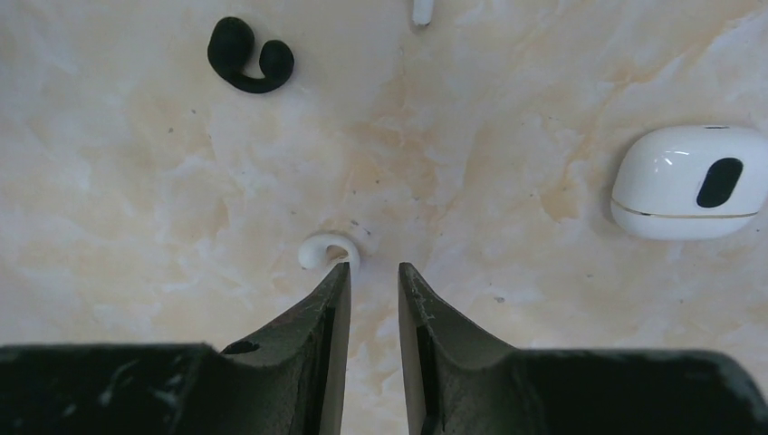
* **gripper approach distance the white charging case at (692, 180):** 2 cm
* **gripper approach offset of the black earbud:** 5 cm
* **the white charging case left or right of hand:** right
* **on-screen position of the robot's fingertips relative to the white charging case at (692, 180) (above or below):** below
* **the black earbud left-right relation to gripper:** left
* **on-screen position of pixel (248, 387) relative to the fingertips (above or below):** below
